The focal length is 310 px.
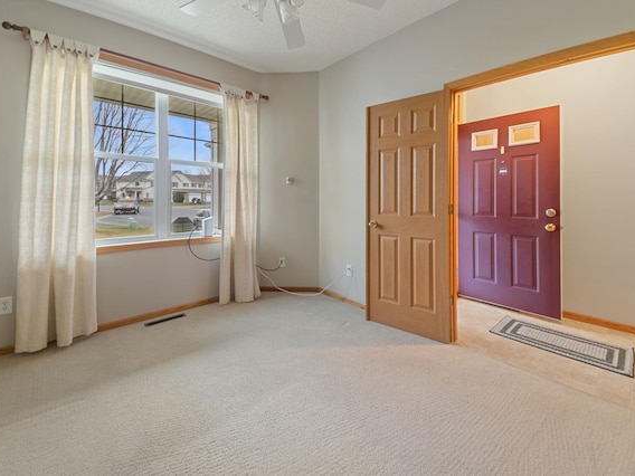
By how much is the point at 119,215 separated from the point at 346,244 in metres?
2.31

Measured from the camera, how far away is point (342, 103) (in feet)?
11.4

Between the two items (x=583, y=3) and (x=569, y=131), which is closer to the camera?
(x=583, y=3)

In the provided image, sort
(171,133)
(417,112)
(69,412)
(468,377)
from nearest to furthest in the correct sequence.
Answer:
(69,412), (468,377), (417,112), (171,133)

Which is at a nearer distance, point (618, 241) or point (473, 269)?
point (618, 241)

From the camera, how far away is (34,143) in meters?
2.32

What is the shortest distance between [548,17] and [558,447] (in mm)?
2478

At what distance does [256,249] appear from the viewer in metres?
3.87

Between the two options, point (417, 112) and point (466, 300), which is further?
point (466, 300)

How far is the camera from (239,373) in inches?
80.5

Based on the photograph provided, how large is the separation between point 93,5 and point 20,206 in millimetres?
1701

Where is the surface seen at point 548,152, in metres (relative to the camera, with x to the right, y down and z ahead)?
(2.23, -0.83, 2.90)

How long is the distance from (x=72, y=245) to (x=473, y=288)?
394cm

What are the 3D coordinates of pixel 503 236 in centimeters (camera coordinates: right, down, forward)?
(199, -2, 321)

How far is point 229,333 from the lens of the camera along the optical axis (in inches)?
106

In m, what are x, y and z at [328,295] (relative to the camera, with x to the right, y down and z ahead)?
(0.14, 0.70, 3.75)

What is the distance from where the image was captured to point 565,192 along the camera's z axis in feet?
9.74

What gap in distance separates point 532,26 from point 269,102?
8.91 ft

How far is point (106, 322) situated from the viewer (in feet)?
9.16

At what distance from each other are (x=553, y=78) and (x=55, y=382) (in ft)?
15.8

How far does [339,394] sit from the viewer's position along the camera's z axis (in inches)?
70.8

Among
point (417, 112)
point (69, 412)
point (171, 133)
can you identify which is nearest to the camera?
point (69, 412)

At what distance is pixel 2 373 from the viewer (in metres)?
2.06
